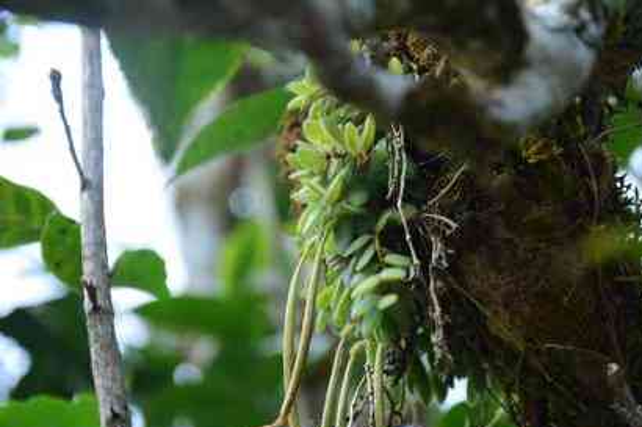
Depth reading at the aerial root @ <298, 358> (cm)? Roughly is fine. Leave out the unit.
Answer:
92
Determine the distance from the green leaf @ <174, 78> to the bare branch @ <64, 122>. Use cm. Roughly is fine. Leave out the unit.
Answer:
14
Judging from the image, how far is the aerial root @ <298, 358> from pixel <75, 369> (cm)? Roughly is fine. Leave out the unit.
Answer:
39
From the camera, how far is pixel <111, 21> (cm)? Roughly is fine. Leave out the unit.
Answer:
66
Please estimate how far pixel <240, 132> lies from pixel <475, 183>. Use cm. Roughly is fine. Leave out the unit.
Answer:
25
